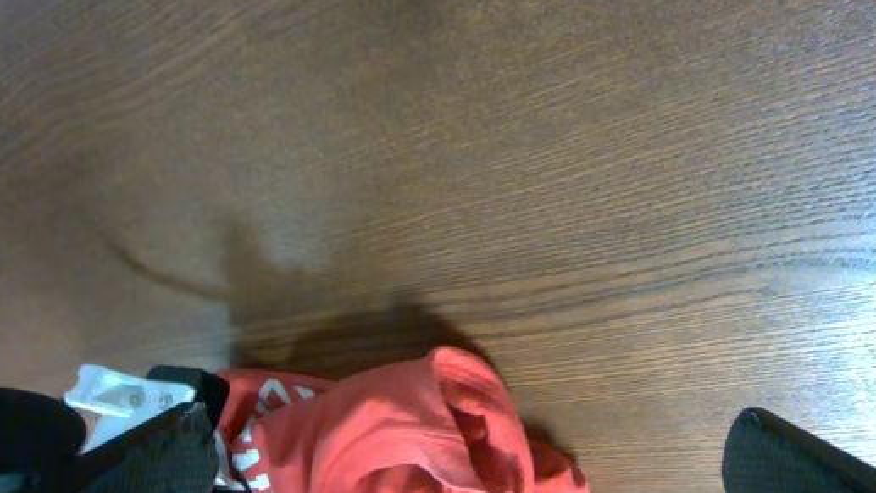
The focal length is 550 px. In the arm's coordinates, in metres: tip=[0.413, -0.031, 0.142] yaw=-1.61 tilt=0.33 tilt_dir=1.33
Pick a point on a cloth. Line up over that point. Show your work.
Cloth: at (385, 453)
Where the gripper would land: (589, 193)
Offset right in the image ≈ -0.071 m
Offset up in the image ≈ -0.109 m
Image right, in the arm's axes = (cos(yaw), sin(yaw)) = (cos(-1.61), sin(-1.61)) = (-0.039, -0.999)
Image up, in the arm's axes = (-sin(yaw), cos(yaw)) = (0.999, -0.039)
Move = offset right * image right + offset up * image up = -0.071 * (-0.039, -0.999) + (-0.109) * (0.999, -0.039) = (-0.106, 0.075) m
New position = tip + move = (0.413, -0.031) + (-0.106, 0.075) = (0.307, 0.044) m
Length of the move = sqrt((-0.106)^2 + 0.075^2) = 0.130 m
Lined up before moving (within 0.02 m)? 0.130 >= 0.02, so no
